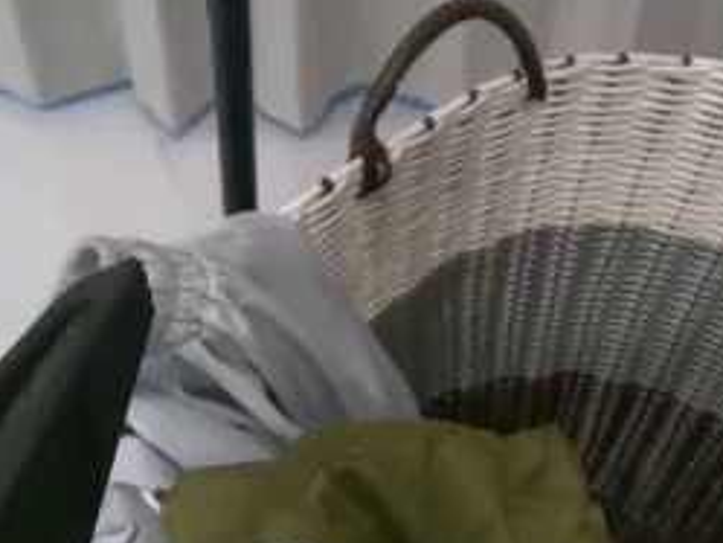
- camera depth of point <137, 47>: 1.257 m.
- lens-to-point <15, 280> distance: 1.070 m.
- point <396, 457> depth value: 0.304 m.
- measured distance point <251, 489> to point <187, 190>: 0.928 m.
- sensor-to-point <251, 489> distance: 0.305 m.
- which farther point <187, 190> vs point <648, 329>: Point <187, 190>.
